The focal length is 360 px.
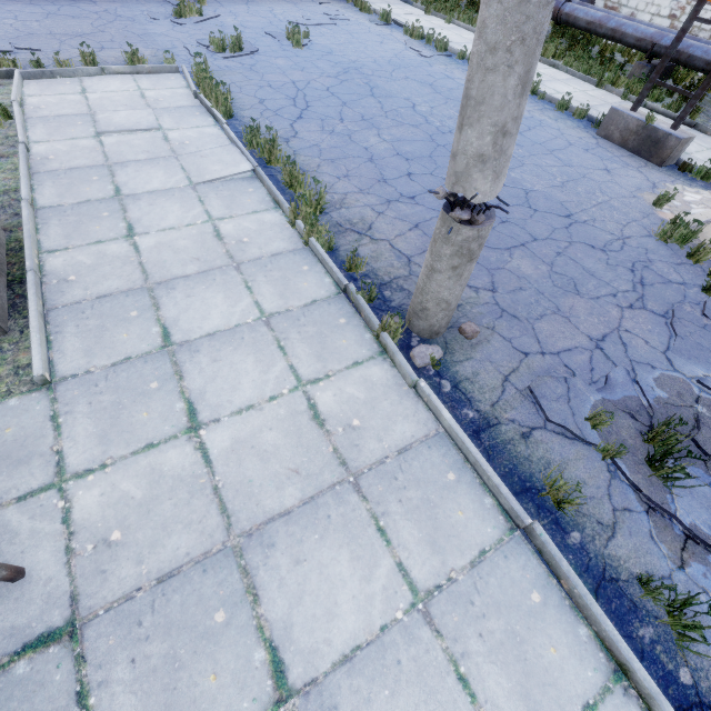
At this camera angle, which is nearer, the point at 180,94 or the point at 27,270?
the point at 27,270

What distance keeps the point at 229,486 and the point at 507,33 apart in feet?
11.9

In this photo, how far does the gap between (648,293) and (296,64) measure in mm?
9932

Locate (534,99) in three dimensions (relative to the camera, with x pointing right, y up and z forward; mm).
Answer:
(4972, 7096, 9852)

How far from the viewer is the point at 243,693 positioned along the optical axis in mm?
2143

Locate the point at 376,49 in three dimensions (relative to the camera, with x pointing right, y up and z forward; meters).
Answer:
(0.65, 9.64, 11.20)

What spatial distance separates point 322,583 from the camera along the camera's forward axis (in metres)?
2.52

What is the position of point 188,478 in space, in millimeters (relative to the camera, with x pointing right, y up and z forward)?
(-1342, -985, 2854)

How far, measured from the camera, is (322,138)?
22.6 feet

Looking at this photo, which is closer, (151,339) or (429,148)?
(151,339)

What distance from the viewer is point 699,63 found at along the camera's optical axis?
10711 mm

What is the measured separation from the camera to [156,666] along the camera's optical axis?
2.17 m

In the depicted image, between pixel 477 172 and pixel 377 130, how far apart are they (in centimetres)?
579

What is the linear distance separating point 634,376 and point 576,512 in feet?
6.50

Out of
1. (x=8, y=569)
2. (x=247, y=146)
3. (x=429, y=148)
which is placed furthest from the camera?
(x=429, y=148)

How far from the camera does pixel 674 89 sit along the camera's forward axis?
24.3 feet

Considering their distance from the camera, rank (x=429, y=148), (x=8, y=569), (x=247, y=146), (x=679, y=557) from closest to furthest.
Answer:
1. (x=8, y=569)
2. (x=679, y=557)
3. (x=247, y=146)
4. (x=429, y=148)

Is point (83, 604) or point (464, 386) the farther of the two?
point (464, 386)

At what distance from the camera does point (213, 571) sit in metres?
2.50

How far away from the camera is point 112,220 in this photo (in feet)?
15.4

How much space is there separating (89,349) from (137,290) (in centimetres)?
87

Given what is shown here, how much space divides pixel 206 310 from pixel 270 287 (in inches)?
30.9

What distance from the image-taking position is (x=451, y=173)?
2797 mm
